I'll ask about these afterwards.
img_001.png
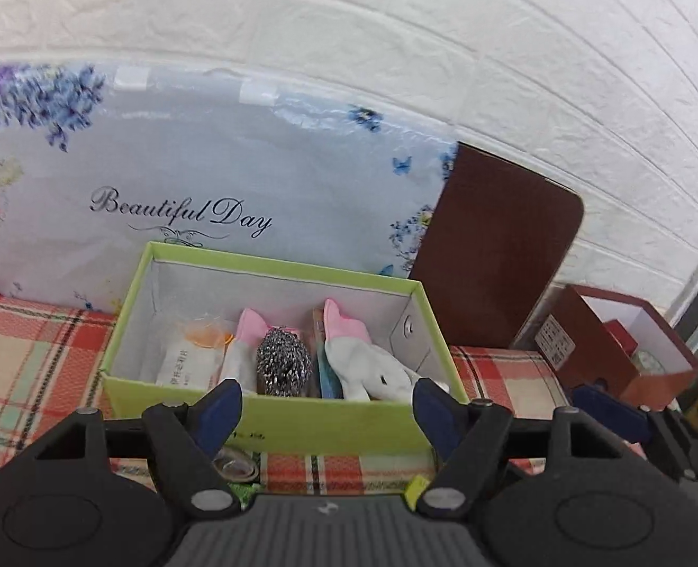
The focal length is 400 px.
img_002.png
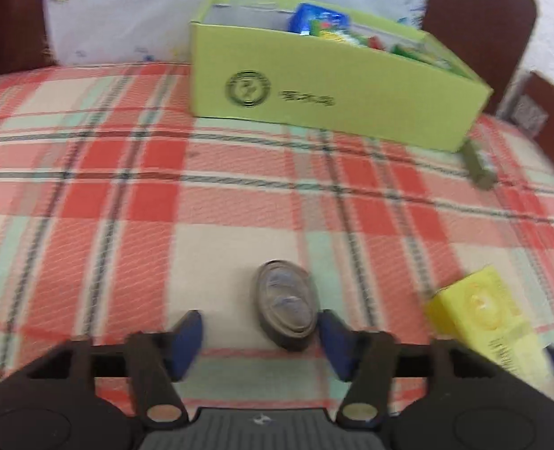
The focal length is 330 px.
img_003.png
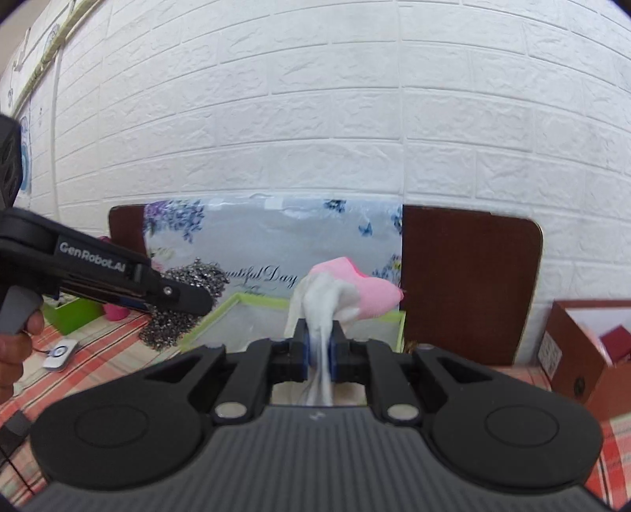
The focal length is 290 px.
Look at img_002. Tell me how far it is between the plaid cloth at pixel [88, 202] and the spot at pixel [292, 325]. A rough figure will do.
approx. 16 cm
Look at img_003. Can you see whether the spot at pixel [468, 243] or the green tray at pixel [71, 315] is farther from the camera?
the green tray at pixel [71, 315]
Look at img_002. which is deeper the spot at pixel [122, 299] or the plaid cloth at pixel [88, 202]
the plaid cloth at pixel [88, 202]
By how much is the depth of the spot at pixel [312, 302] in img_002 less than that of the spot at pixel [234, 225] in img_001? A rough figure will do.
19 cm
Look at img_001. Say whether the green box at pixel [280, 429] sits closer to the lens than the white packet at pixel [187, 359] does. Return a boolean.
true
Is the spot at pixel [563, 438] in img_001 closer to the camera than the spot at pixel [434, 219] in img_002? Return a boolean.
true
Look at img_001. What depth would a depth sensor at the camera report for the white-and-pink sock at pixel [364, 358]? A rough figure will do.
approx. 34 cm
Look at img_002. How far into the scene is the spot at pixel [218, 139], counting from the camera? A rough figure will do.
approx. 26 cm
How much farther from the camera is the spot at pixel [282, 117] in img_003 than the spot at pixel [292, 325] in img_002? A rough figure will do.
26 cm
